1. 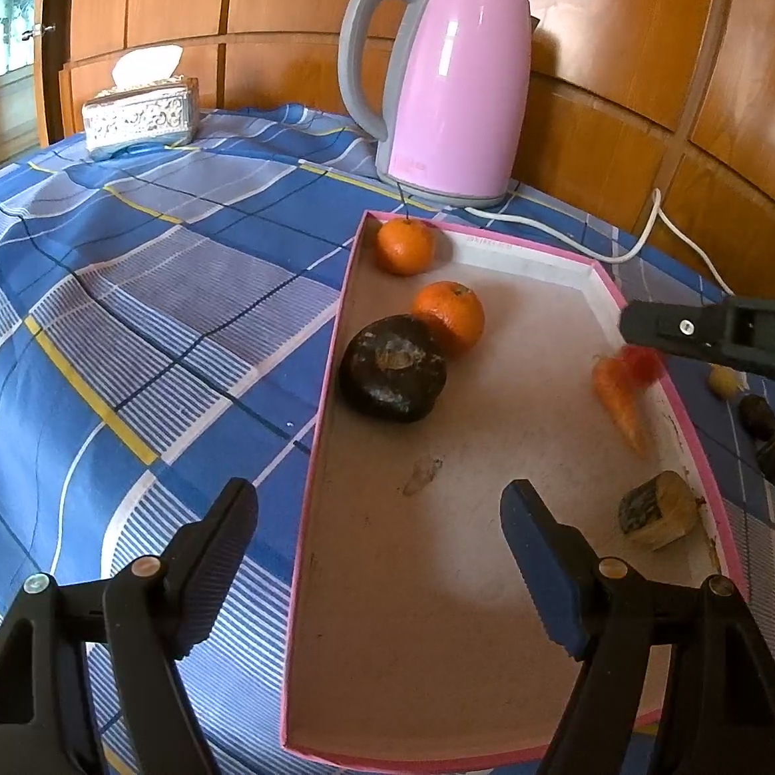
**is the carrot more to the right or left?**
right

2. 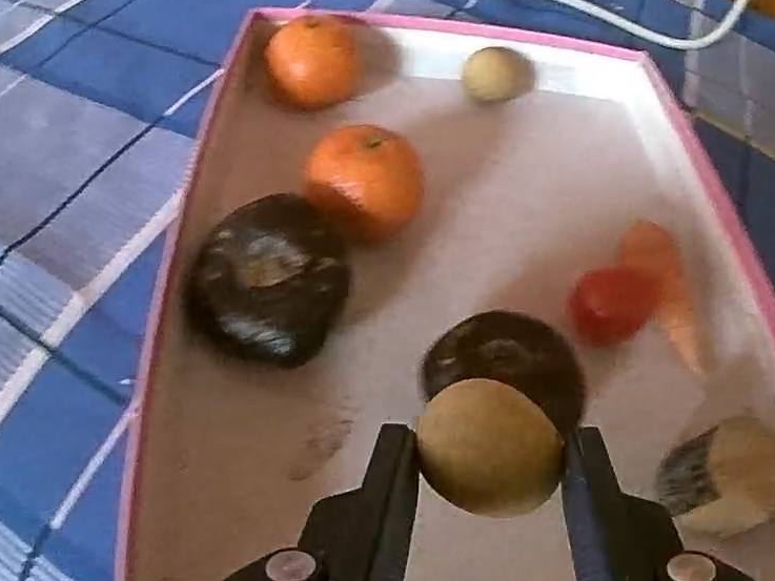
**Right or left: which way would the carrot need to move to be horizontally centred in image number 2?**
left

